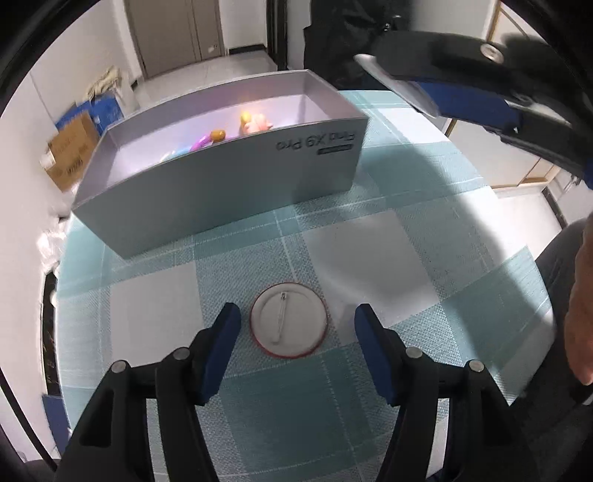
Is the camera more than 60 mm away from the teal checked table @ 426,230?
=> yes
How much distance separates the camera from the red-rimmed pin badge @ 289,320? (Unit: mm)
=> 117 mm
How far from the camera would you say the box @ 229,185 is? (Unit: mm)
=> 118 mm
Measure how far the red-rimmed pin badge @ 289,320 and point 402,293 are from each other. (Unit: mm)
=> 68 mm
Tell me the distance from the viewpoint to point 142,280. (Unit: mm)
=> 126 mm
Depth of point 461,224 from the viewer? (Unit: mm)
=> 148 mm
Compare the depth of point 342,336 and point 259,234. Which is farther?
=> point 259,234
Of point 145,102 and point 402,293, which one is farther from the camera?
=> point 145,102
